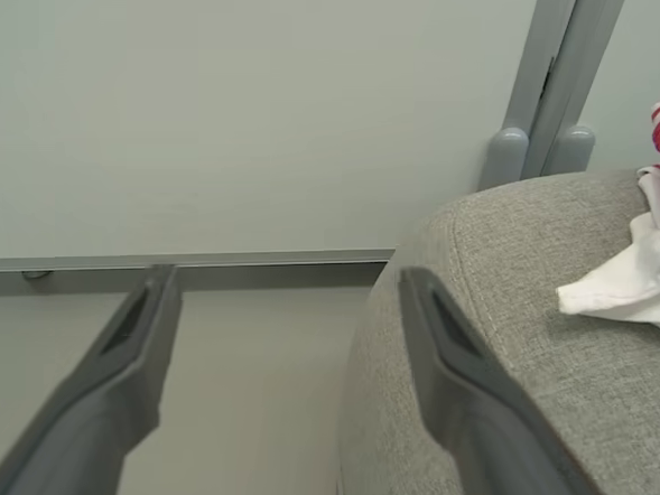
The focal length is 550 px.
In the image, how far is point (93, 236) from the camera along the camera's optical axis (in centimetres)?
60.1

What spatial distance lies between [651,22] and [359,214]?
327mm

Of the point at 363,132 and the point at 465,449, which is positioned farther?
the point at 363,132

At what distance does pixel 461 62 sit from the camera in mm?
526

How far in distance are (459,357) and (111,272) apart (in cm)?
70.3

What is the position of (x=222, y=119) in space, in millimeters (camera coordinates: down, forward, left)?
(-126, 529, 105)

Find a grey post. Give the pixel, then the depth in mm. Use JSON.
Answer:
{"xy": [584, 2], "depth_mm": 508}

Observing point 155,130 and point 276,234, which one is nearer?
point 155,130

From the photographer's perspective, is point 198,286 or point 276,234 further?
point 198,286

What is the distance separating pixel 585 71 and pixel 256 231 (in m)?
0.369

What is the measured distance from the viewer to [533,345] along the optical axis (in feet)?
0.745

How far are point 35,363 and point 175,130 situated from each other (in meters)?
0.313

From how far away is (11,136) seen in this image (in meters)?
0.510

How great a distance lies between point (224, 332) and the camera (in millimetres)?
648

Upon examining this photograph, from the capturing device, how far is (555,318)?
232 millimetres

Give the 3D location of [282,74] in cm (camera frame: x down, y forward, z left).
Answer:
(-16.3, 51.0, 4.4)

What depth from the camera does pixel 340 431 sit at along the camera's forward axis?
397 mm

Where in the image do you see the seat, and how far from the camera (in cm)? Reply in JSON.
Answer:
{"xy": [617, 461], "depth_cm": 18.6}

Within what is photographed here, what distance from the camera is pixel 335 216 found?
623 millimetres
